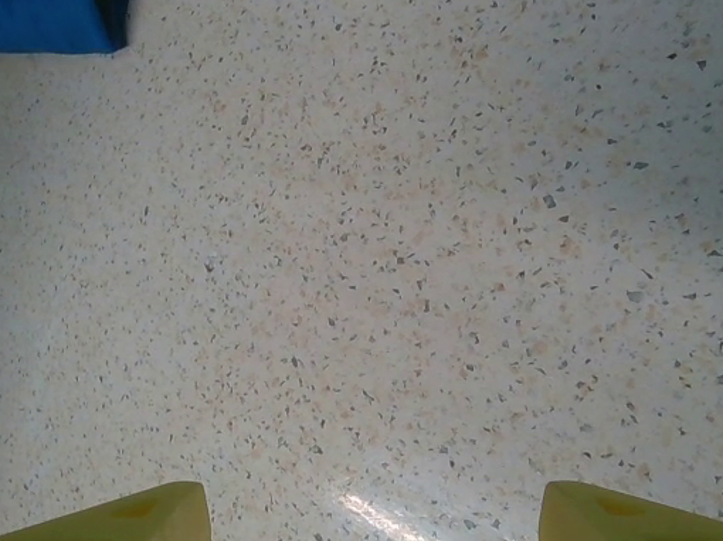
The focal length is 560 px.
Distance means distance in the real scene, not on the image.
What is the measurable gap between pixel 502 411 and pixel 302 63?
170 millimetres

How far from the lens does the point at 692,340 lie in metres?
0.15

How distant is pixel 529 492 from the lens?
0.577ft

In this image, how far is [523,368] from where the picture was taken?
0.593 feet

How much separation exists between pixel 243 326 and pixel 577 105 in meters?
0.17

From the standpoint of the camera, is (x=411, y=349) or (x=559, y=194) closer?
(x=559, y=194)

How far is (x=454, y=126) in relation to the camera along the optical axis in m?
0.20

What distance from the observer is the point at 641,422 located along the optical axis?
0.16 m

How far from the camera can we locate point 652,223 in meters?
0.16

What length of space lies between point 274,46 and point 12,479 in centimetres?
34.9

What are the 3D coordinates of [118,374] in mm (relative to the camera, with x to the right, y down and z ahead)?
(-139, 60, 315)

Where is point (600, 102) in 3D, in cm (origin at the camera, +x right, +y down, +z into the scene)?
(7.4, -5.2, 17.4)

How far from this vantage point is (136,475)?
0.30 metres

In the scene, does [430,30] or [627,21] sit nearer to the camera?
[627,21]

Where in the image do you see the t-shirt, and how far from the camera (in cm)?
(23, 0), 33.5 cm

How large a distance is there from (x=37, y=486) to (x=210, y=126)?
271mm

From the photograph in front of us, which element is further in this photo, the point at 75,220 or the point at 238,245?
the point at 75,220

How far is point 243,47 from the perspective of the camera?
0.27 metres
